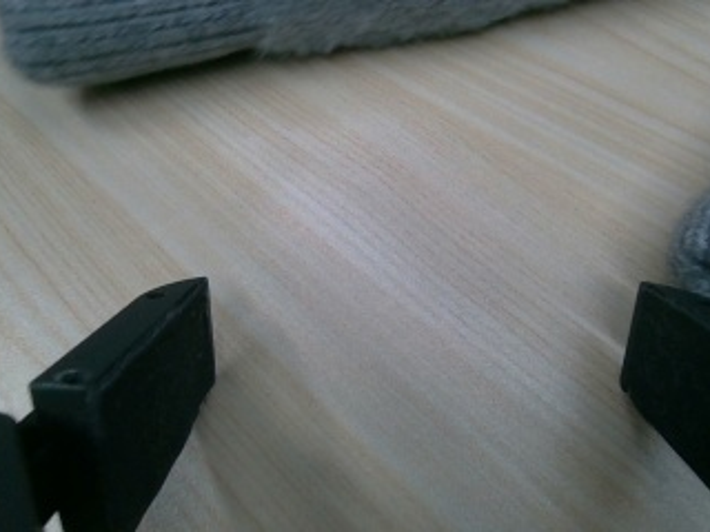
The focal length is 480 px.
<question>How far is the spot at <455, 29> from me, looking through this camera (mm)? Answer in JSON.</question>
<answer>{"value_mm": 150}</answer>
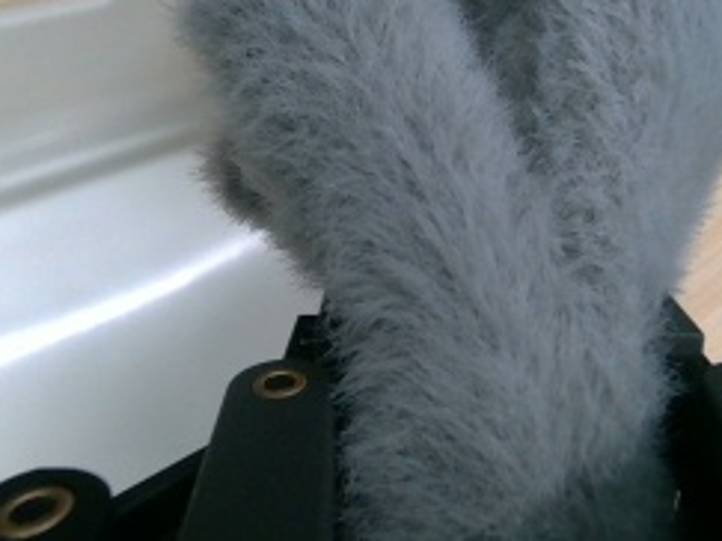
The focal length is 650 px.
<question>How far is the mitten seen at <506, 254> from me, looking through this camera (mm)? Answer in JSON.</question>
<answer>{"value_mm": 72}</answer>
